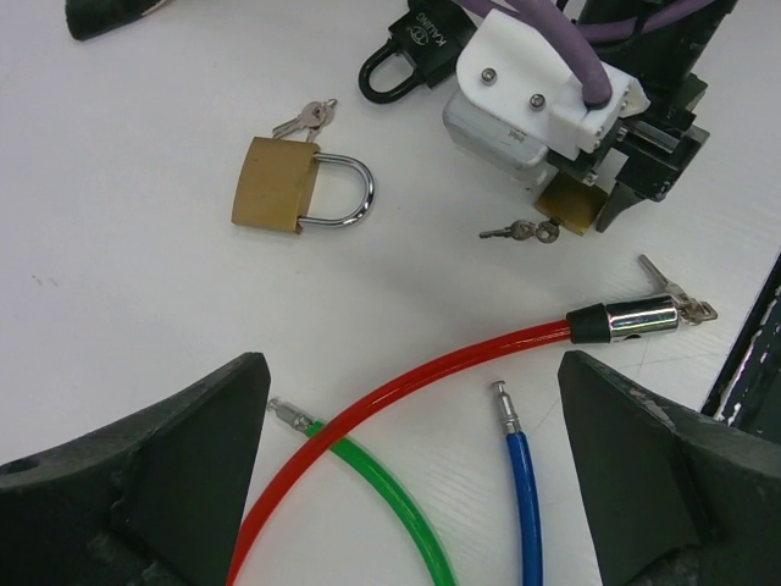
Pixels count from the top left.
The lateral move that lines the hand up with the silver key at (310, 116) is 3.1 inches to the left.
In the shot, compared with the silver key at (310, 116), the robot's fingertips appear lower.
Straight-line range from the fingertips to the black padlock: 11.4 inches.
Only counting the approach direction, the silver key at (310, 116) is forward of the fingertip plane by 10.6 inches.
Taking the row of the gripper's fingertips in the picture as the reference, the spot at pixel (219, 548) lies below it.
